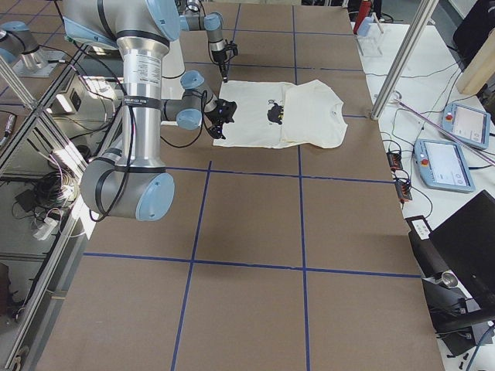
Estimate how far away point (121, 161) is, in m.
0.651
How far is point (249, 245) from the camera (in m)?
1.059
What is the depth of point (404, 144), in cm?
148.6
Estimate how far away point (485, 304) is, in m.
0.875
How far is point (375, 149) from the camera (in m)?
1.325
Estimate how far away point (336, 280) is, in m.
0.984
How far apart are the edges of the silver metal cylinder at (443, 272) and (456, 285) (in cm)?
6.4
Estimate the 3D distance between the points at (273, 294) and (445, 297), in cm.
61.5
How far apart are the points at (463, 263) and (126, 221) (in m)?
1.173
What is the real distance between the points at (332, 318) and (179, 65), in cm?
114.9
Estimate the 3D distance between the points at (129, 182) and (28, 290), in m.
1.553
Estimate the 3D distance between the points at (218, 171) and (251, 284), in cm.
50.7
